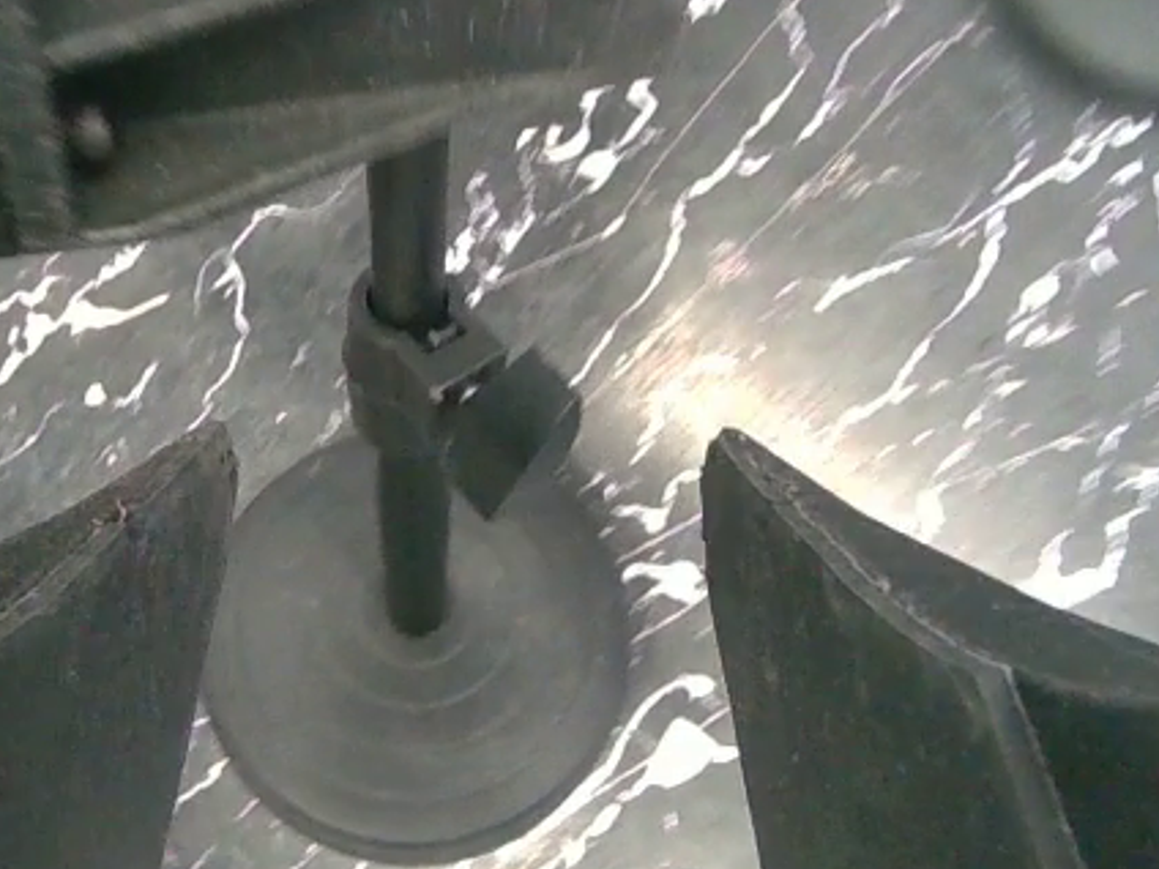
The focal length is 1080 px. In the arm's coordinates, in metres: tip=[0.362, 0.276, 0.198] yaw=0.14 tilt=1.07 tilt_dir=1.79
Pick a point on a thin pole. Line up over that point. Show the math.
Thin pole: at (408, 523)
Spot straight below the gripper: (483, 465)
Offset right in the image ≈ -0.023 m
Offset up in the image ≈ -0.009 m
Image right, in the arm's axes = (cos(yaw), sin(yaw)) = (cos(0.14), sin(0.14)) = (0.990, 0.140)
Image up, in the arm's axes = (-sin(yaw), cos(yaw)) = (-0.140, 0.990)
Move = offset right · image right + offset up · image up = -0.023 · (0.990, 0.140) + (-0.009) · (-0.140, 0.990) = (-0.022, -0.012) m
Goal = tip + move = (0.362, 0.276) + (-0.022, -0.012) = (0.340, 0.264) m
Length of the move = √((-0.022)² + (-0.012)²) = 0.025 m
Lined up to begin with (within 0.02 m)? 0.025 ≥ 0.02, so no
